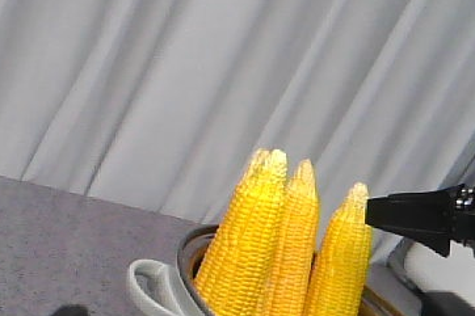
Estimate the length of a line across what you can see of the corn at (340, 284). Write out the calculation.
True size ≈ 4.4 cm
Edges: (311, 278), (361, 289)
Size in pixels = √((361 - 311)² + (289 - 278)²) = 51 px
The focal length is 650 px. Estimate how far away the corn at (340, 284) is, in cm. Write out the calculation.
Depth = focal length × true size / size in pixels = 650 × 4.4 / 51 = 56.1 cm
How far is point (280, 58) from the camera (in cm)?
87.4
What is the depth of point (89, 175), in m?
0.84
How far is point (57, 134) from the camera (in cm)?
78.0
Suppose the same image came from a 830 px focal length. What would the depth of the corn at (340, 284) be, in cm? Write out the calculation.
Depth = focal length × true size / size in pixels = 830 × 4.4 / 51 = 71.6 cm
